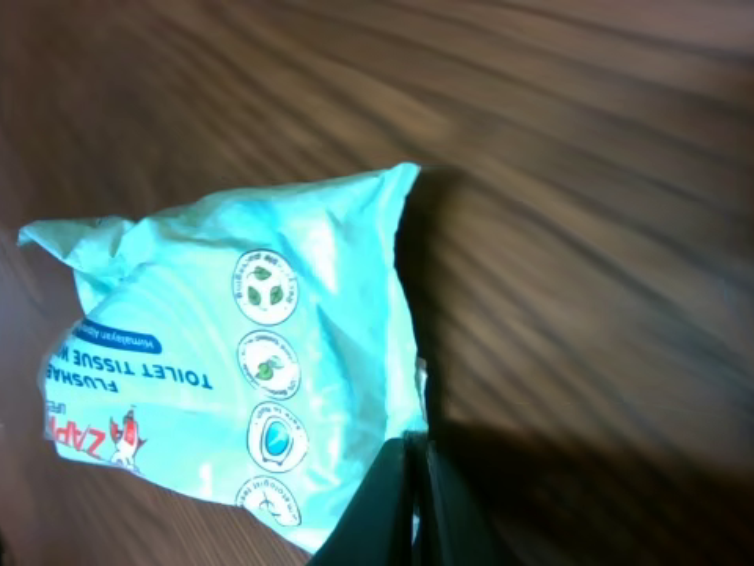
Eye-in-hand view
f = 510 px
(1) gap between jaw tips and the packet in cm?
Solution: 4.0
